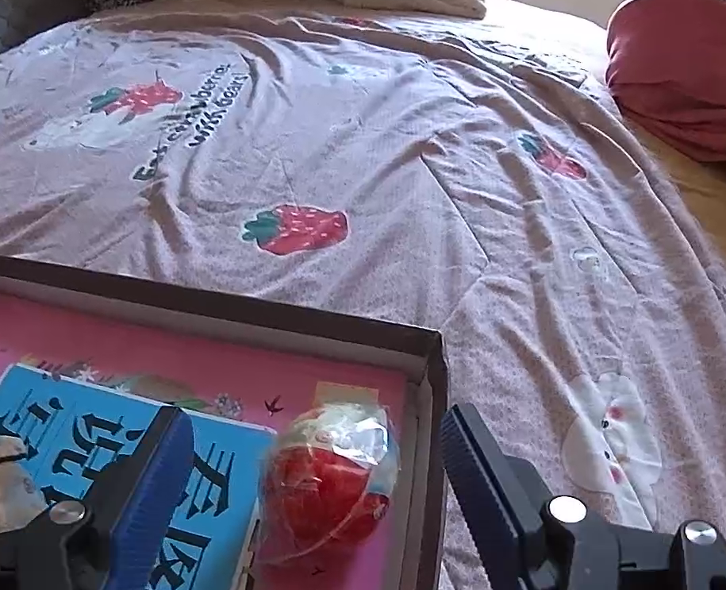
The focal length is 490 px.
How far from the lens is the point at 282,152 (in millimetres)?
410

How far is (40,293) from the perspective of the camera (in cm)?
26.1

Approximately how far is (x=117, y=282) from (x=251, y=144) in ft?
0.689

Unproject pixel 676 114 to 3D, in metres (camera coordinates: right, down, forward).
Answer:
(0.436, -0.241, 0.535)

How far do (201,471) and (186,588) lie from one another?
57 millimetres

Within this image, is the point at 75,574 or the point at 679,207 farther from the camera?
the point at 679,207

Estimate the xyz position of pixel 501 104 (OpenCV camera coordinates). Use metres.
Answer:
(0.160, -0.213, 0.507)

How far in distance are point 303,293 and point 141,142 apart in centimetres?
24.4

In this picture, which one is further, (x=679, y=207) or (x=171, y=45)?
(x=171, y=45)

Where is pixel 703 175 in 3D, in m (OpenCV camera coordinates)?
(0.444, -0.150, 0.504)

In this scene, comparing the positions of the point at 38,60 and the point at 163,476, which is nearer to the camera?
the point at 163,476

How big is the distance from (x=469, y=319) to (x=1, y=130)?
1.726ft

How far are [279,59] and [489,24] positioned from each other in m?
0.604

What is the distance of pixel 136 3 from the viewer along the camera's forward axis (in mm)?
947

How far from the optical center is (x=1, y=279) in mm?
260

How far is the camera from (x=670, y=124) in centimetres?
54.6

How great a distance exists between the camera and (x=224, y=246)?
1.059 feet

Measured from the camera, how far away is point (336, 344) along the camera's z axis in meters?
0.254

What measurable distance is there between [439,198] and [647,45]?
0.479 m

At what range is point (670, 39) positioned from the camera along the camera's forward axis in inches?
20.23

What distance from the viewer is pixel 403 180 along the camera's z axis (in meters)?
0.393

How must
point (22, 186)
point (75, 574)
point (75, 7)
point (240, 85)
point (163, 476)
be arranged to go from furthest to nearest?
point (75, 7) → point (240, 85) → point (22, 186) → point (163, 476) → point (75, 574)

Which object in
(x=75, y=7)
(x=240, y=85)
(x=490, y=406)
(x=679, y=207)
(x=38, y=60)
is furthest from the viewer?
(x=75, y=7)
